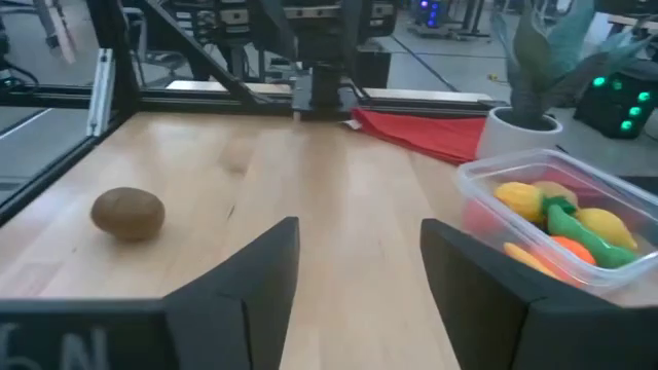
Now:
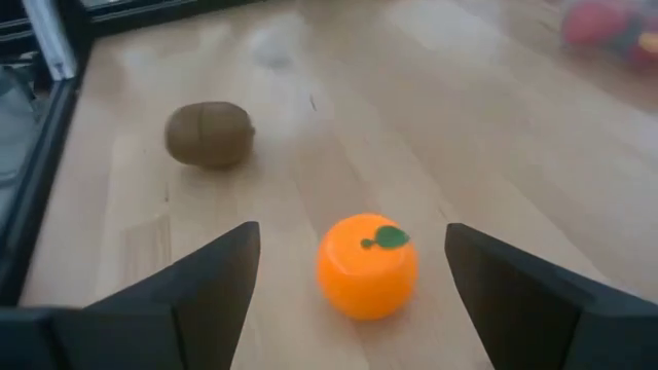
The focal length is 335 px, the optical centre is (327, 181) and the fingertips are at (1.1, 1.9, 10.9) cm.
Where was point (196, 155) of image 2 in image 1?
[105, 225]
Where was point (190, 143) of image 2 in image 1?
[104, 215]
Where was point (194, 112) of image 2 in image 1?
[118, 194]
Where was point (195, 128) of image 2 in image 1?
[112, 205]
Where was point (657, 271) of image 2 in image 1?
out of view
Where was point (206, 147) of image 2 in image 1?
[114, 220]
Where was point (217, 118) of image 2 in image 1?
[132, 202]
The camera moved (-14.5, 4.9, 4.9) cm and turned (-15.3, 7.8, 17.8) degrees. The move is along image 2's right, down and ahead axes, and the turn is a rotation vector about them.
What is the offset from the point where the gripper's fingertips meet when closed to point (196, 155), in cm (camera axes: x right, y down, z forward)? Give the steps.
Same point in image 1: (105, 225)
Lens distortion: small
With the camera's turn undone = (105, 225) rotated by (15.3, -7.8, -17.8) degrees = (54, 215)
Disparity in x = 54 - 196 = -142 px
Pixels from centre = 54 - 327 = -273 px
Depth = (focal length × move right - pixels from centre × move ahead) / disparity = (335 × (-14.5) - (-273) × 4.9) / (-142) = (-4857.5 - (-1337.7)) / (-142) = -3519.8 / (-142) = 24.8 cm
Right of the camera = (x - centre x) × depth / focal length = (196 - 327) × 24.8 / 335 = -9.7 cm
Down from the camera = (y - centre y) × depth / focal length = (155 - 181) × 24.8 / 335 = -1.9 cm
From the fingertips = (right, down, depth) - fingertips = (-9.7, -1.9, 24.8) - (1.1, 1.9, 10.9) = (-10.8, -3.8, 13.9) cm
Would the fingertips close on that exact spot? no
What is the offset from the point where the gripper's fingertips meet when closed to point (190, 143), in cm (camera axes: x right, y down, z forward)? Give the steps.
Same point in image 1: (104, 215)
Lens distortion: small
With the camera's turn undone = (104, 215) rotated by (15.3, -7.8, -17.8) degrees = (47, 205)
Disparity in x = 47 - 190 = -143 px
Pixels from centre = 47 - 327 = -280 px
Depth = (focal length × move right - pixels from centre × move ahead) / disparity = (335 × (-14.5) - (-280) × 4.9) / (-143) = (-4857.5 - (-1372)) / (-143) = -3485.5 / (-143) = 24.4 cm
Right of the camera = (x - centre x) × depth / focal length = (190 - 327) × 24.4 / 335 = -10.0 cm
Down from the camera = (y - centre y) × depth / focal length = (143 - 181) × 24.4 / 335 = -2.8 cm
From the fingertips = (right, down, depth) - fingertips = (-10.0, -2.8, 24.4) - (1.1, 1.9, 10.9) = (-11.1, -4.7, 13.5) cm
Would the fingertips close on that exact spot? no
